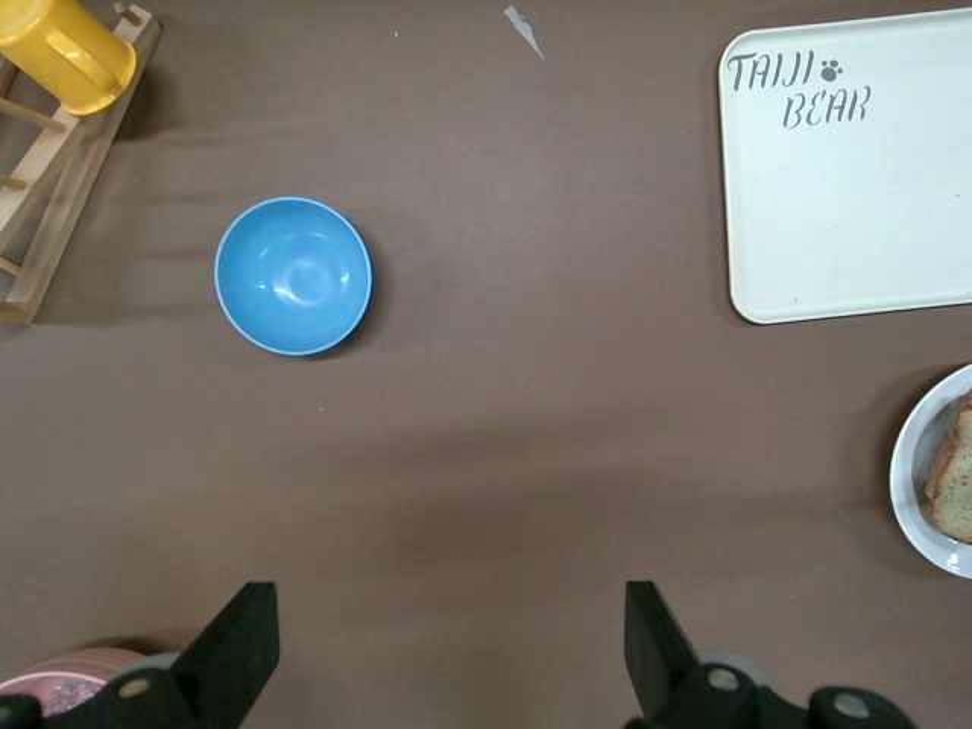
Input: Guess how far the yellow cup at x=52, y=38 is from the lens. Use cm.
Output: I'd say 42.5 centimetres.
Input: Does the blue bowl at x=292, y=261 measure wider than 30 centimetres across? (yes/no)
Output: no
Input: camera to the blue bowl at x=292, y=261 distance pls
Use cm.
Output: Around 54.0 centimetres.
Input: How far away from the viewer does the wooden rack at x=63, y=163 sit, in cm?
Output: It's about 50.2 centimetres away.
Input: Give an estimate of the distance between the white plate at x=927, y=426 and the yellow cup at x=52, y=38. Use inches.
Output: Straight line: 32.0 inches.
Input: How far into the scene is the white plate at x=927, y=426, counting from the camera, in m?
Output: I'd say 0.568 metres.
